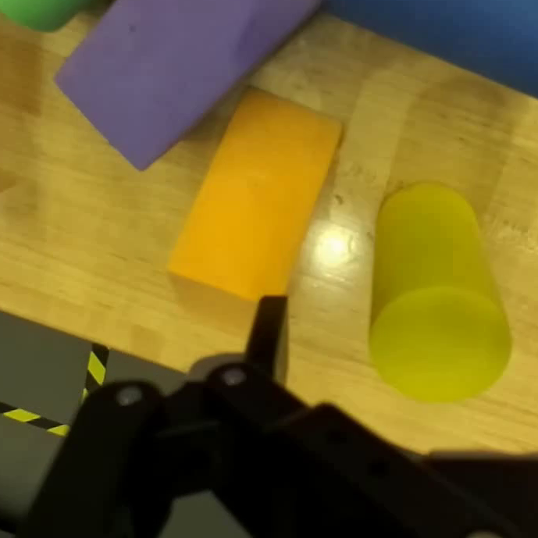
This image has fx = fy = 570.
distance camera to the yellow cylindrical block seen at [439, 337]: 14.1cm
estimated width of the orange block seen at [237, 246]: 3.5cm
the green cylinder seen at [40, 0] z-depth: 17.1cm
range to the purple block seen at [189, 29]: 16.3cm
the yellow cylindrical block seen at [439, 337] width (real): 3.2cm
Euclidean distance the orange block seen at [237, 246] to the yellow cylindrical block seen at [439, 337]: 6.8cm
